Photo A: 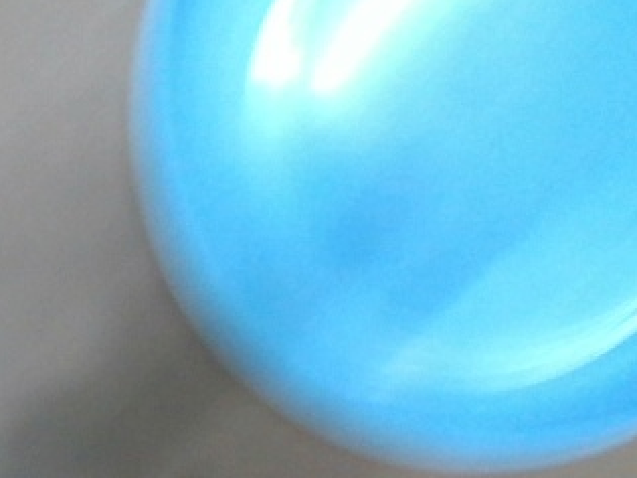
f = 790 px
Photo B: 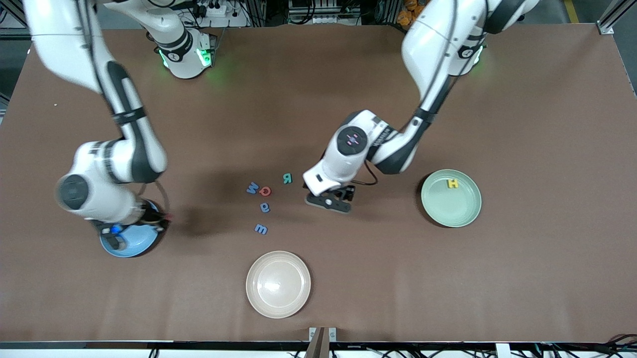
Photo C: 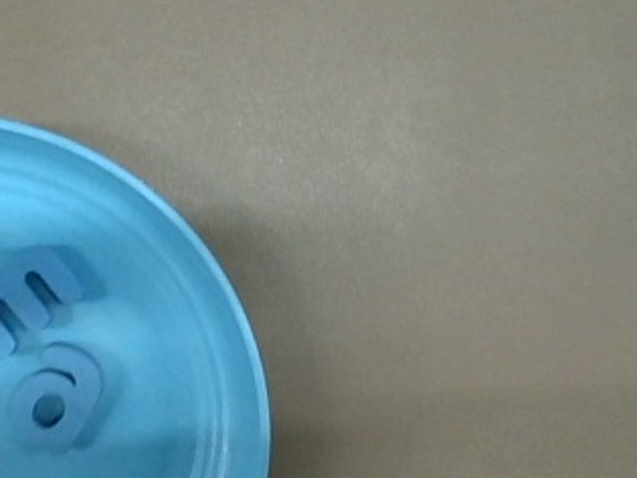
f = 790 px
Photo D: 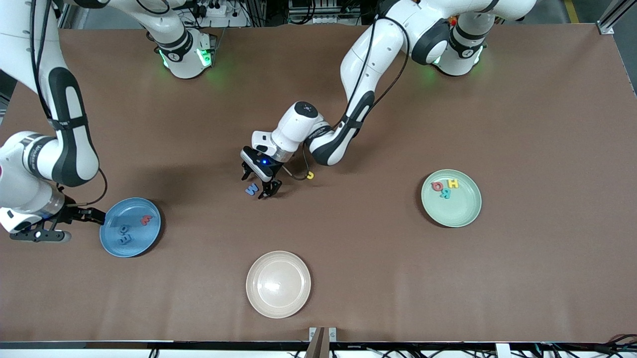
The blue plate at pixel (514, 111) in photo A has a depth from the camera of 23.4 cm.
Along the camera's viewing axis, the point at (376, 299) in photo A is 23.6 cm out.
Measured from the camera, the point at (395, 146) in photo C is 27.2 cm away.
